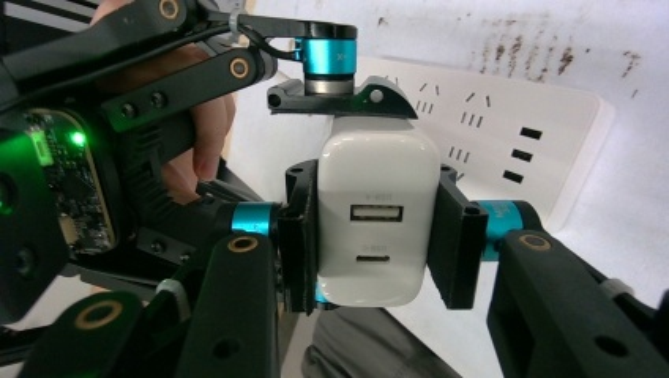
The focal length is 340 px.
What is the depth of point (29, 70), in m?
0.106
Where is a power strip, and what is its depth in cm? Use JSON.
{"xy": [516, 131], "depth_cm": 21.0}
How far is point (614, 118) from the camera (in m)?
0.196
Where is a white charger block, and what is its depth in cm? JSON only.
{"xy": [379, 164], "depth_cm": 8.9}
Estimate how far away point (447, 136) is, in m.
0.248
